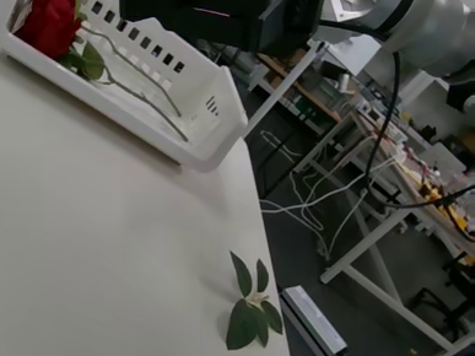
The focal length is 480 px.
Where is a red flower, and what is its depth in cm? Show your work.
Position in the image: (52, 23)
Edges: (31, 9), (76, 31)
Size in the image = √((76 − 31)² + (31 − 9)²) = 50 px
Real size ≈ 6.6 cm
Distance from the camera = focal length × real size ÷ size in the image = 480 × 6.6 ÷ 50 = 63.4 cm
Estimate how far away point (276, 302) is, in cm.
62.4
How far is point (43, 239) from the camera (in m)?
0.435
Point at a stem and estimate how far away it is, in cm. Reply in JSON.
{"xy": [115, 53], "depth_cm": 85.4}
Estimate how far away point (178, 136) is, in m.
0.819
